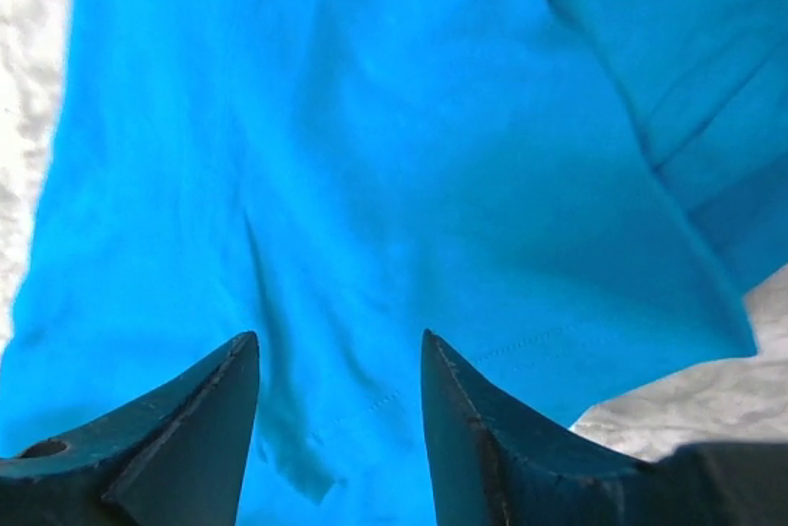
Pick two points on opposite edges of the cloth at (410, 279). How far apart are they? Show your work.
True size: about 28.1 cm
Opposite edges: (25, 279), (762, 279)
Size in the image = 762 - 25 = 737 px
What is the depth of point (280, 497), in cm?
25.2
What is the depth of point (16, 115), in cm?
22.3
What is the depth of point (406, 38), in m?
0.17
